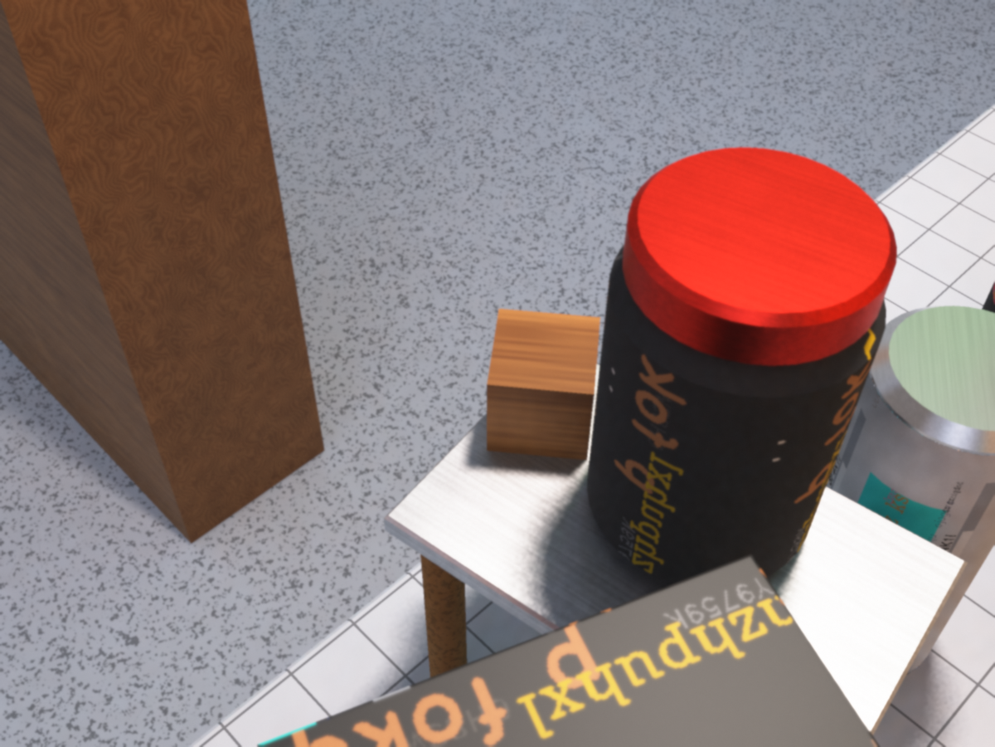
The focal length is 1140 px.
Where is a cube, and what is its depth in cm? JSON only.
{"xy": [541, 383], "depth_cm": 30.3}
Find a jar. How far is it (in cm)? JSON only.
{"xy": [733, 357], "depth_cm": 22.9}
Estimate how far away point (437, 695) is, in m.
0.182
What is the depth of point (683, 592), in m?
0.195
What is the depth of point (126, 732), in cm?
116.7
